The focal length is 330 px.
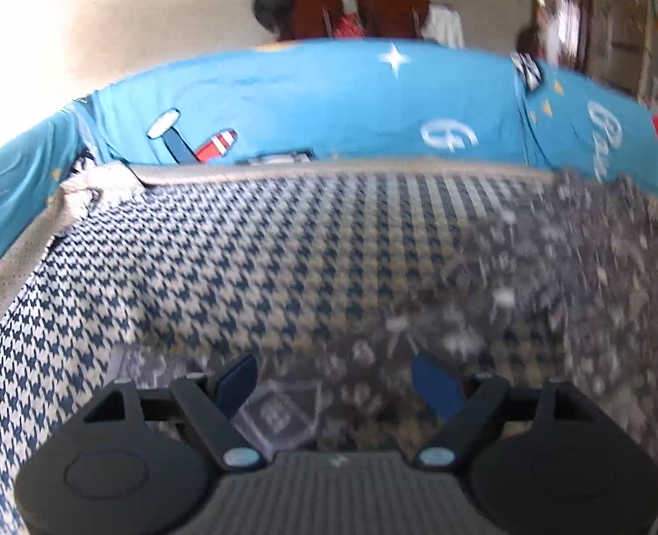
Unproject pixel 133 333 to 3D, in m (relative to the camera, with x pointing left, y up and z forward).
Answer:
(0.161, -0.052, 0.234)

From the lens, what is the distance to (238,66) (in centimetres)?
40.6

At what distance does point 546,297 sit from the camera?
0.727 ft

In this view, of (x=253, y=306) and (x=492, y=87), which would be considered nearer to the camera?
(x=253, y=306)

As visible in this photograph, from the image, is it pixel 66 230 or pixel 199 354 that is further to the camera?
pixel 66 230

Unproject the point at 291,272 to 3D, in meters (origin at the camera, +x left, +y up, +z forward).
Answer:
(0.033, -0.004, 0.294)

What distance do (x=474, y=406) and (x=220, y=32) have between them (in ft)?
5.306

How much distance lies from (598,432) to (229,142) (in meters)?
0.509

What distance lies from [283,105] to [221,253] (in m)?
0.245

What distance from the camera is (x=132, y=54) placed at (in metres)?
0.771

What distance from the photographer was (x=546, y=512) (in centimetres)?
3.6

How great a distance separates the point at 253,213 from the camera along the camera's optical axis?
0.365m

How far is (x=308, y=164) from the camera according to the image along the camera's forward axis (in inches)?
17.03

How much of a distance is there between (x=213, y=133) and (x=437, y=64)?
13.38 inches

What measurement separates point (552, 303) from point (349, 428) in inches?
7.28

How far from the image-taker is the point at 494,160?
16.70 inches

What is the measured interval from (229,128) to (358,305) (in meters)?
0.344

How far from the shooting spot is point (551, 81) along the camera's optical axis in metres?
0.365

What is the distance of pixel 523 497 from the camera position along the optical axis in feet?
0.133

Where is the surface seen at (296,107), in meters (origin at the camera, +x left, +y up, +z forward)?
(0.046, 0.223, 0.426)

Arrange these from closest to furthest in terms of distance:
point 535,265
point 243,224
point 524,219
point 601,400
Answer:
1. point 601,400
2. point 535,265
3. point 524,219
4. point 243,224

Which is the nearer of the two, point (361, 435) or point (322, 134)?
point (361, 435)

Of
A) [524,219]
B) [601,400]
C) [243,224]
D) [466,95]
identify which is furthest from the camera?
[466,95]
